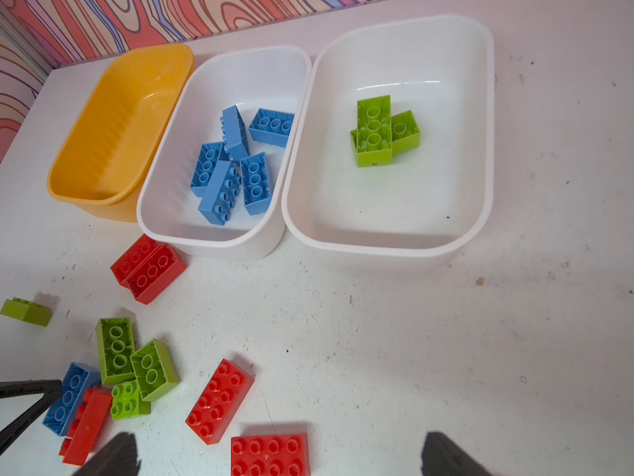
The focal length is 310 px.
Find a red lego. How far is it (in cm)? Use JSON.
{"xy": [230, 383], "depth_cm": 28.0}
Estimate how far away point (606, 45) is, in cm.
30.7
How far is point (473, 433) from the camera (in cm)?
23.2
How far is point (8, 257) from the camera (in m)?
0.48
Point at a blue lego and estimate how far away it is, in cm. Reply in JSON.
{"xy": [80, 377], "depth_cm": 34.0}
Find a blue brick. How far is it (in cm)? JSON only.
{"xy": [224, 186], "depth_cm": 35.4}
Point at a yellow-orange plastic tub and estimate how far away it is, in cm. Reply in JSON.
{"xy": [108, 150], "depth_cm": 47.5}
